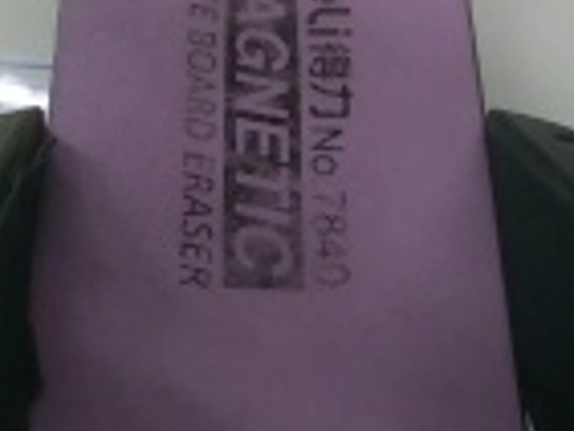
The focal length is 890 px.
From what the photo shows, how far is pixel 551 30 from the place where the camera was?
15.1cm

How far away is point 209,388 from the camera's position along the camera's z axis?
8.7 centimetres

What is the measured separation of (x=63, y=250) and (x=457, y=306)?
4.0 centimetres

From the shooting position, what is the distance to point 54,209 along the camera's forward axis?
0.09m

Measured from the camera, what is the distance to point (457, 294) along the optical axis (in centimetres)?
9.2

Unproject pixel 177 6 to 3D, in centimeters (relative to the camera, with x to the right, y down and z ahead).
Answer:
(-1.3, -2.4, 9.9)

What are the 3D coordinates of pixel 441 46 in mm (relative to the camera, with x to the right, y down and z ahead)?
(17, -19, 100)

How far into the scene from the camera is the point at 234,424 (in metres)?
0.09

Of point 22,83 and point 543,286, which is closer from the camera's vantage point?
point 543,286

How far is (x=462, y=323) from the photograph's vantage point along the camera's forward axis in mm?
91

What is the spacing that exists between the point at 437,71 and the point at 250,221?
2.7 centimetres

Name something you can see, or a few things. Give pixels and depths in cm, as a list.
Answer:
- purple eraser [270, 176]: 9.4 cm

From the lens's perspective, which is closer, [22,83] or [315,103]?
[315,103]

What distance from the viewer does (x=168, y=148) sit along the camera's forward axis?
94mm

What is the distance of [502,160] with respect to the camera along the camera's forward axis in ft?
0.31

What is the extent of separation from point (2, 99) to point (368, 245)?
0.08 m

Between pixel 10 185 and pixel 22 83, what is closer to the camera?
pixel 10 185
